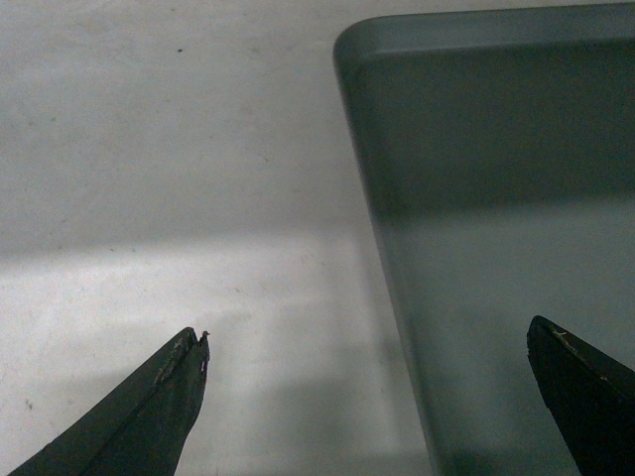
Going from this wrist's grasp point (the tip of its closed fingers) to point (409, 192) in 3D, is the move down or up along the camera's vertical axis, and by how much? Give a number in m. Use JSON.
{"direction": "up", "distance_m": 0.043}

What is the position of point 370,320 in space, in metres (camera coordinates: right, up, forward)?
(0.015, -0.025, 0.131)

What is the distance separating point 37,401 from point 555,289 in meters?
0.170

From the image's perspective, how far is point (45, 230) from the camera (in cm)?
15.3

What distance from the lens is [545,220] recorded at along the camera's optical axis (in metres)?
0.153

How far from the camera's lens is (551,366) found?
90 mm

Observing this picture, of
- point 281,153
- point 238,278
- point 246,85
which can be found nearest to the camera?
point 238,278

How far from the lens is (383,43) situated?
0.212 m

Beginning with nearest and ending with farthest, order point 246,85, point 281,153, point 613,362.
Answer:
point 613,362
point 281,153
point 246,85

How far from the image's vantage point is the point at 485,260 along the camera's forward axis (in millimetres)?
142

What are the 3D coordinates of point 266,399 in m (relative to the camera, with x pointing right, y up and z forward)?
(-0.017, -0.046, 0.119)

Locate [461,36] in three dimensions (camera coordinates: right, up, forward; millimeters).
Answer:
(74, 113, 214)

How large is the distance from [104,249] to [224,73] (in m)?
0.114

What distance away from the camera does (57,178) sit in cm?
16.9

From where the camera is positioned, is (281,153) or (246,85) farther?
(246,85)

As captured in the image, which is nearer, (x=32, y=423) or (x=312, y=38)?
(x=32, y=423)

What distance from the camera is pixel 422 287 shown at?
0.448 feet

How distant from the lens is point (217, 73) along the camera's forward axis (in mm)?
209

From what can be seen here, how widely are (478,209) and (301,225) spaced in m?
0.069

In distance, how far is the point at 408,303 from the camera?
133 mm

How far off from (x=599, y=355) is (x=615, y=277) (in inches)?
3.00

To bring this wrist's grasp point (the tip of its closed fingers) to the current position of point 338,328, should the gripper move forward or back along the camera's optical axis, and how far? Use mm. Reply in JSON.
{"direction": "forward", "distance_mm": 30}

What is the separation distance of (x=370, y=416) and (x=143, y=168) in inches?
5.35

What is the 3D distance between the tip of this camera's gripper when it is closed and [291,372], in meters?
0.034

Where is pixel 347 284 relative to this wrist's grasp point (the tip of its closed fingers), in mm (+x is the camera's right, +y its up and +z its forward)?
(-1, 9, 39)

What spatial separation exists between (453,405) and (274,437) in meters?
0.053

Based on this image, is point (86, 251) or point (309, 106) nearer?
point (86, 251)
